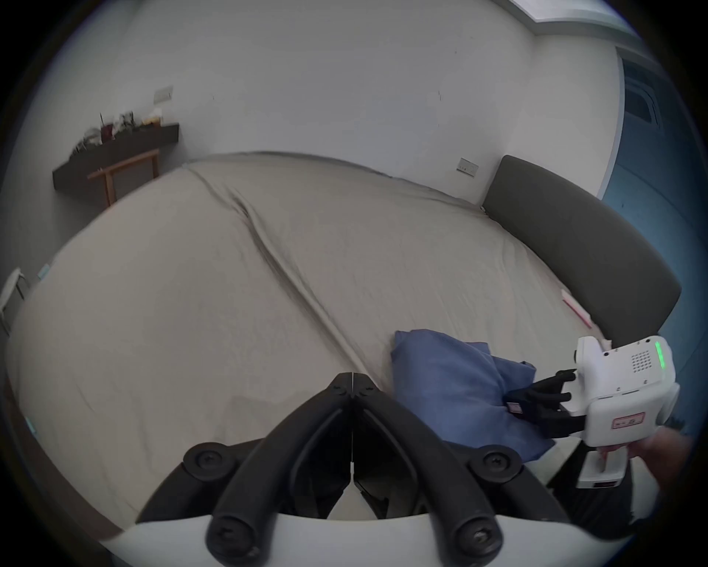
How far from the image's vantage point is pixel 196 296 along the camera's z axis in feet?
0.758

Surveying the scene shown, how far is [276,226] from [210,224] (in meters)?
0.147

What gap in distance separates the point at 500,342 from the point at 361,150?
1.269 meters

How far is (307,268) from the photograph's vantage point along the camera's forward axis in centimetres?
33.0

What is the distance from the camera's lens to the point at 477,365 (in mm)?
222

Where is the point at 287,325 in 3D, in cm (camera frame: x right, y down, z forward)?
(-8.0, 4.8, 24.1)

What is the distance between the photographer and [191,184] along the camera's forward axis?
0.517m

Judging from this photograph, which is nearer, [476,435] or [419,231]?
[476,435]

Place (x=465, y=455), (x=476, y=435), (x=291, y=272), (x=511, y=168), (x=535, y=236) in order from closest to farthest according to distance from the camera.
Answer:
(x=465, y=455) < (x=476, y=435) < (x=291, y=272) < (x=535, y=236) < (x=511, y=168)

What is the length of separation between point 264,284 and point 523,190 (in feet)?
5.127

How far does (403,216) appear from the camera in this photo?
0.643 metres

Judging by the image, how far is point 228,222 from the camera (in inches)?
15.07

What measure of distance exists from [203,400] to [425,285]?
0.377 meters

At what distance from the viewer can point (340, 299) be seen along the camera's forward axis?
11.62 inches

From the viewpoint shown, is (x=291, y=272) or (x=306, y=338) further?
(x=291, y=272)

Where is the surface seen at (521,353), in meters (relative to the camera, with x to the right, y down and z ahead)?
(0.316, 0.130, 0.301)

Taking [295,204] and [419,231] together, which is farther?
[419,231]

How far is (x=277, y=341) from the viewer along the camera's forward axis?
0.221 meters

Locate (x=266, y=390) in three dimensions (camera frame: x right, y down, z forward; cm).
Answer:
(-8.6, 10.3, 17.7)

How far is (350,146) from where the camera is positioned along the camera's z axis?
43.81 inches

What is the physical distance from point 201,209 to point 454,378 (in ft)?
1.950

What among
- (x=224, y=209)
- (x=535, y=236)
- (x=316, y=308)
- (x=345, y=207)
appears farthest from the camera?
(x=535, y=236)

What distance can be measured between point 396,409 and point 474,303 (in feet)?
1.243
